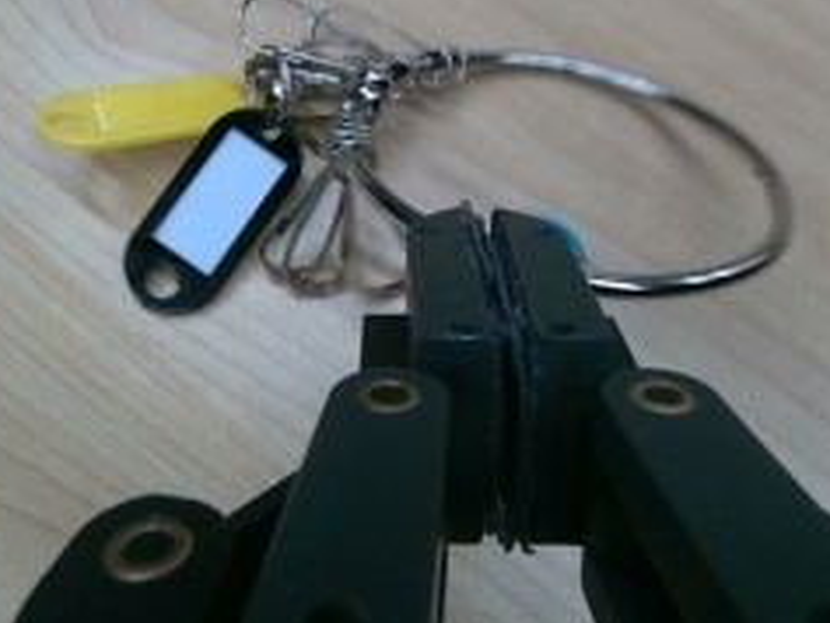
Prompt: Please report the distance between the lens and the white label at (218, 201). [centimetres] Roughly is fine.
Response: 16 centimetres, roughly.

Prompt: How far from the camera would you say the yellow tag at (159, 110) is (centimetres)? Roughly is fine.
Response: It's roughly 17 centimetres from the lens.

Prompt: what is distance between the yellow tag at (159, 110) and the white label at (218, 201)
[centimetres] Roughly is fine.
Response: The distance is about 3 centimetres.

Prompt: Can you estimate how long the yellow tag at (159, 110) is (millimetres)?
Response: 44 millimetres end to end.

